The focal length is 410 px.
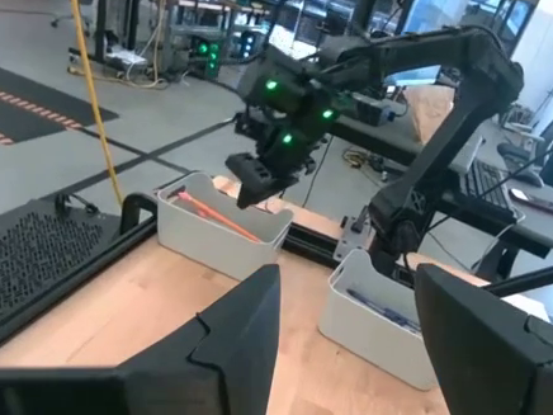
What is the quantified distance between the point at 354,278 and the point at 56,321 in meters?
0.409

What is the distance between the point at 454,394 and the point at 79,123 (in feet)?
10.906

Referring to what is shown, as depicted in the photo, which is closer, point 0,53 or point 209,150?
point 209,150

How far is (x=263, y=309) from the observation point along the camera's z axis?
81mm

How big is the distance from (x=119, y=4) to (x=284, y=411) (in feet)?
15.307

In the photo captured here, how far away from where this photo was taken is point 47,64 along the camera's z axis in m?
3.926

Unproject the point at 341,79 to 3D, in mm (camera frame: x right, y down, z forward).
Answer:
(80, -154, 492)

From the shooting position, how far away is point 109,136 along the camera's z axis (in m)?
2.985

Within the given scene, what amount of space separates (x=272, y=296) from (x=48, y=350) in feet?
1.483

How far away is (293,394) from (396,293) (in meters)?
0.240

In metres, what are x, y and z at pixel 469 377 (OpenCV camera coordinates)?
(0.037, 0.032, 0.074)

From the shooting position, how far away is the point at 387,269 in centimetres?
67.9

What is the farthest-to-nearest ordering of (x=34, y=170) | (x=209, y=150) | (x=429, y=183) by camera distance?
1. (x=209, y=150)
2. (x=34, y=170)
3. (x=429, y=183)

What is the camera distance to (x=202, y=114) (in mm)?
3911

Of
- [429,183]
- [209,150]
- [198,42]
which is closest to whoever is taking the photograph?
[429,183]

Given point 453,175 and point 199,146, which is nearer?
point 453,175

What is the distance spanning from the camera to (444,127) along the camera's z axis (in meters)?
0.624

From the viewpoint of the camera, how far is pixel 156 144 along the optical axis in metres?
3.099

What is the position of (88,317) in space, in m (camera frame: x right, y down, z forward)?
(-0.220, 0.130, 0.500)

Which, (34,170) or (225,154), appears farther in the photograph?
(225,154)

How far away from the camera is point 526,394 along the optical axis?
0.188 ft

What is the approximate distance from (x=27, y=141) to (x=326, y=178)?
6.679 feet

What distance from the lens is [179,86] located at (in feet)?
14.729
